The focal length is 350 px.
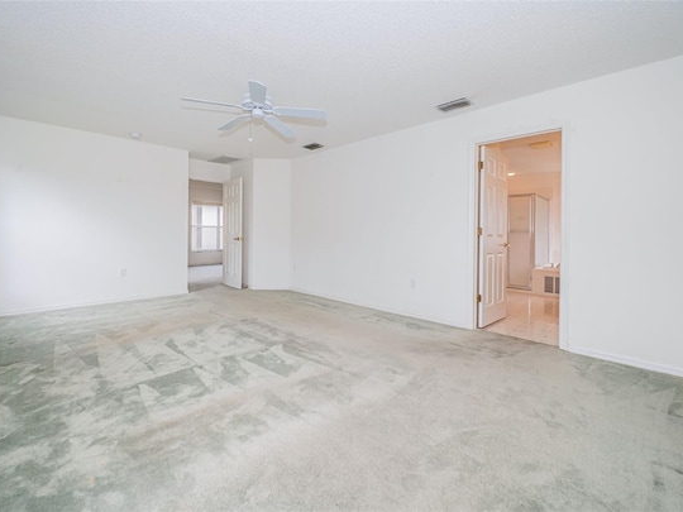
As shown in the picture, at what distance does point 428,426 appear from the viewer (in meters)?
1.98

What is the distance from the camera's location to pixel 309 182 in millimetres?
6104

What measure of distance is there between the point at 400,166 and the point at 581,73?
211 cm

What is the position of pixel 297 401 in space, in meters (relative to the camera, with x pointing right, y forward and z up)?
(-0.28, 2.23, -0.94)

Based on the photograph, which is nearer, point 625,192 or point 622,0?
point 622,0

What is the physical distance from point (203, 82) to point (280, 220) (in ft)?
11.6

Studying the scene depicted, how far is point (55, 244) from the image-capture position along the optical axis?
4565 mm

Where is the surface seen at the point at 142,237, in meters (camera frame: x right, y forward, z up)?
(-3.16, 5.38, 0.30)

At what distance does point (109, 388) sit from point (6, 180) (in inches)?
144

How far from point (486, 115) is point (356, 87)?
1526 mm

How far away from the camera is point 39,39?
96.5 inches

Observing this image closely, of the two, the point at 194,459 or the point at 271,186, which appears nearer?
the point at 194,459

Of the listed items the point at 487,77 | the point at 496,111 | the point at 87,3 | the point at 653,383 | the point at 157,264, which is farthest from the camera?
the point at 157,264

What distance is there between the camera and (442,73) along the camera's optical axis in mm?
3018

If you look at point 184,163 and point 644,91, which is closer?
point 644,91

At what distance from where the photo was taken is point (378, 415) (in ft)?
6.84

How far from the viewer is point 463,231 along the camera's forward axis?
4.09 metres

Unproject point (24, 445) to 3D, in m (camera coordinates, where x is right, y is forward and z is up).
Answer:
(-1.60, 1.69, -0.95)

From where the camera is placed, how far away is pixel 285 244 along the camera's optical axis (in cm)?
654

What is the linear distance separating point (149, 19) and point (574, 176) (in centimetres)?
362

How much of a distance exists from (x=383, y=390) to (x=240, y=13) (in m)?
2.65

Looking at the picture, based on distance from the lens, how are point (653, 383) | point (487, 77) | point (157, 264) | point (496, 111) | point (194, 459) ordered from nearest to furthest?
point (194, 459) → point (653, 383) → point (487, 77) → point (496, 111) → point (157, 264)

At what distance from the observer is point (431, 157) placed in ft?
14.2
